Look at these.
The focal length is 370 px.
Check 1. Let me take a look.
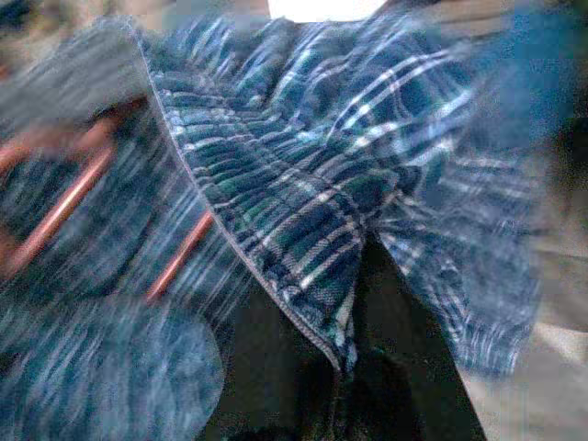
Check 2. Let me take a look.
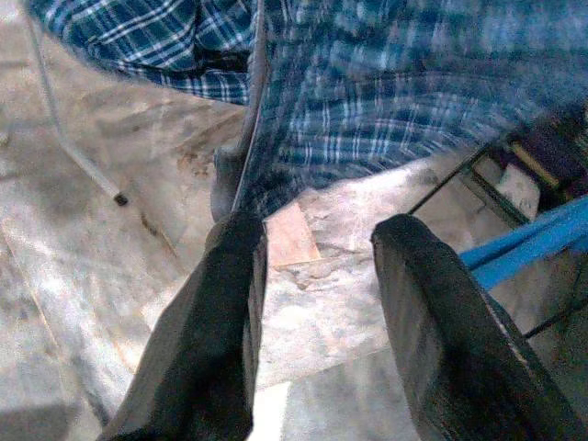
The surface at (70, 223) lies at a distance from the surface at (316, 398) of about 28 inches.
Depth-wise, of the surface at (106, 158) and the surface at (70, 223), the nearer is the surface at (70, 223).
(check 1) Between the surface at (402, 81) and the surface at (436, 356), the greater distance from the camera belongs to the surface at (402, 81).
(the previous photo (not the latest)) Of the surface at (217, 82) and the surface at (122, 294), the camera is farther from the surface at (122, 294).
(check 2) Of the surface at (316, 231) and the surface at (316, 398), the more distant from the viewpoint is the surface at (316, 231).
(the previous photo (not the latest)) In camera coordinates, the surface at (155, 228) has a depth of 7 inches.
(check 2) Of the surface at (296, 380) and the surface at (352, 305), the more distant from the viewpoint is the surface at (352, 305).
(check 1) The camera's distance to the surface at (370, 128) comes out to 4 inches.
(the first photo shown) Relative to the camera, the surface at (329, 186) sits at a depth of 3 inches.
